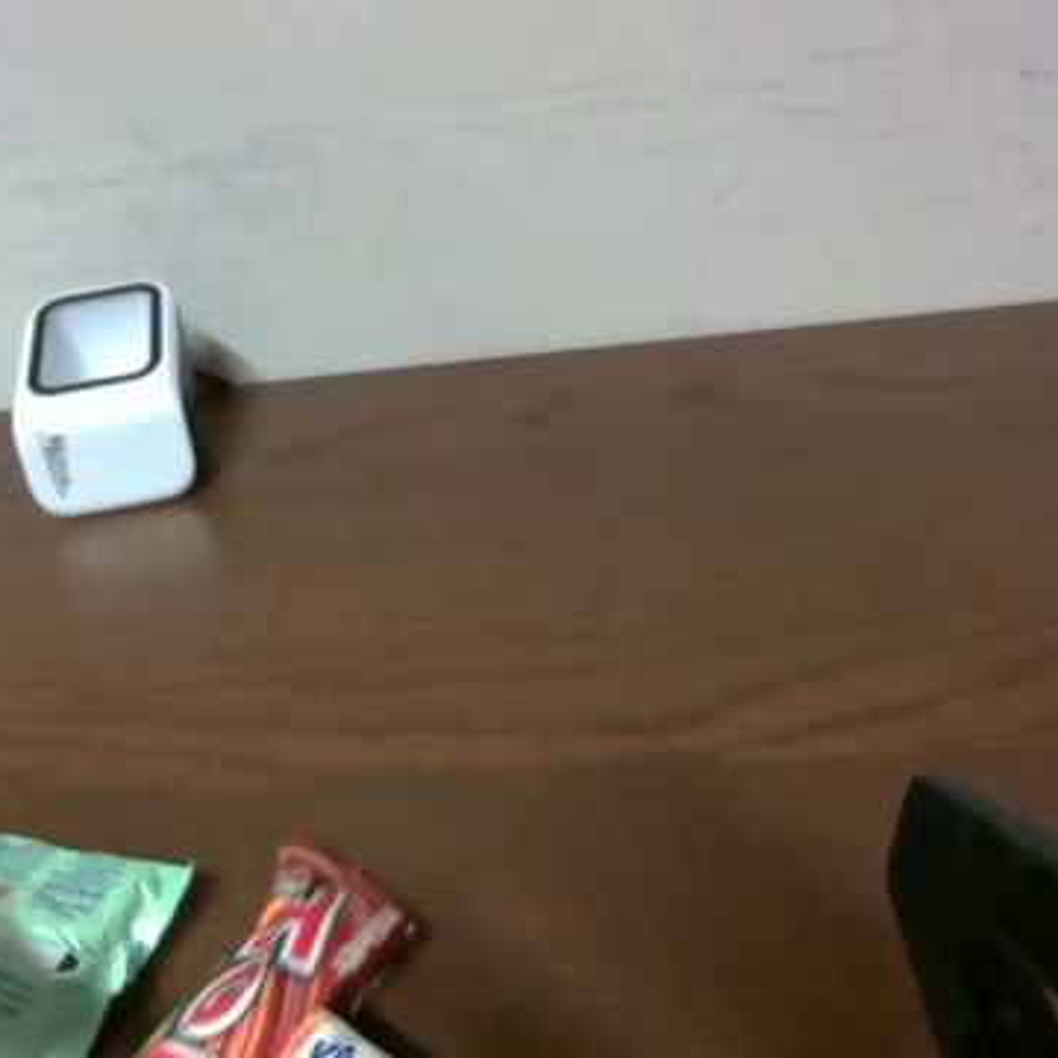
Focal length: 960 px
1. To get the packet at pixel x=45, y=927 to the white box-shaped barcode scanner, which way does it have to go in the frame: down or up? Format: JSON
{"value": "up"}
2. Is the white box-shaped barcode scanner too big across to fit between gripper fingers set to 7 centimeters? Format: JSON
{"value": true}
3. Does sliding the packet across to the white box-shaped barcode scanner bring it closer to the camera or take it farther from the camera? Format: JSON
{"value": "farther"}
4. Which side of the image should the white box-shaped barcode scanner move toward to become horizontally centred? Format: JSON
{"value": "right"}
